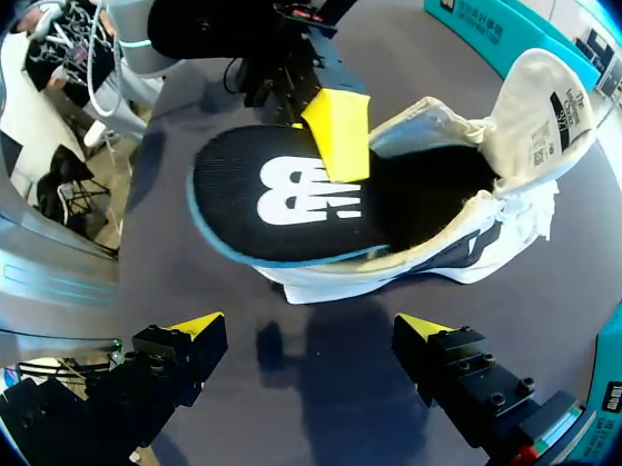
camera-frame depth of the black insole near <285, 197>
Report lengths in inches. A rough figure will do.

About 3in.

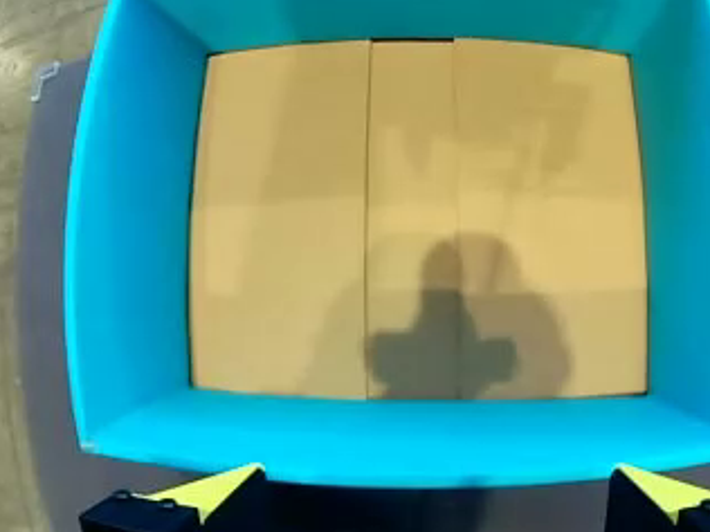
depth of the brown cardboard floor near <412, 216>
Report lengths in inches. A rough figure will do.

About 13in.

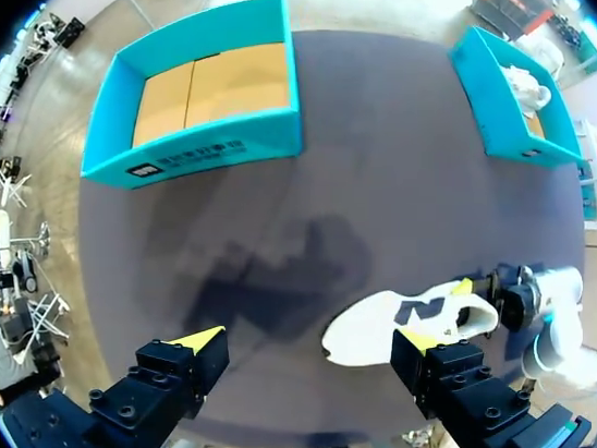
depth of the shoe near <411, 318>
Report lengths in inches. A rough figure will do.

About 11in.

